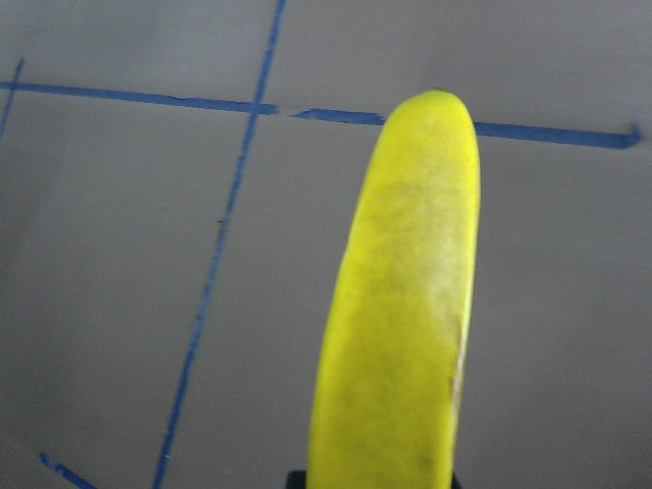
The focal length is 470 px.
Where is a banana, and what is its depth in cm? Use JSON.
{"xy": [385, 408], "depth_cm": 11.2}
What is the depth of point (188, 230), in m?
0.458
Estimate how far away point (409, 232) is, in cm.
12.8
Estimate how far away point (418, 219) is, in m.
0.130
